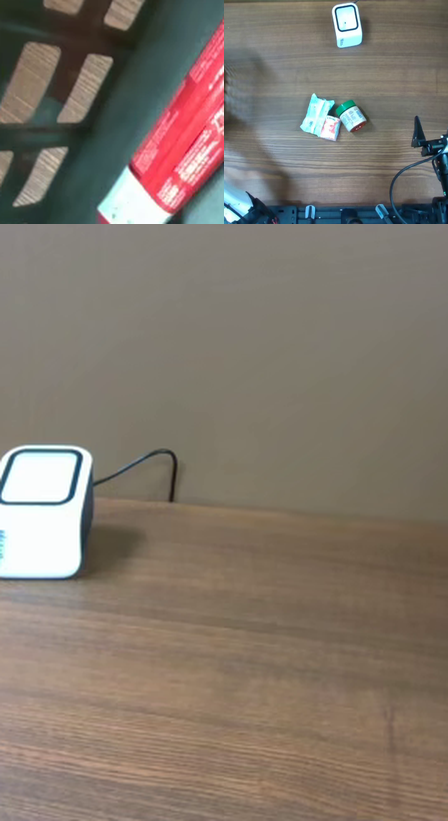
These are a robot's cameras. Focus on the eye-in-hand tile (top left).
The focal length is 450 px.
What's the depth of the spot at pixel (199, 142) in this frame in inches? roughly 5.9 inches
From the viewpoint of this shot, is the spot at pixel (184, 119) under 3.5 inches away? Answer yes or no. no
Is the separation between the spot at pixel (147, 96) and the camera under 3 inches? Answer yes or no. no
Which is closer to the camera if you compare the spot at pixel (91, 209) and the spot at pixel (149, 37)? the spot at pixel (149, 37)
Less than 8 inches from the camera: is that where the spot at pixel (141, 198) is? Answer yes or no. yes
Tell me how far into the scene the spot at pixel (105, 127) sits, measured from the camera. Use inches. roughly 6.5 inches
what is distance between the spot at pixel (147, 96) and the spot at pixel (105, 127)
Use inches. roughly 0.7 inches
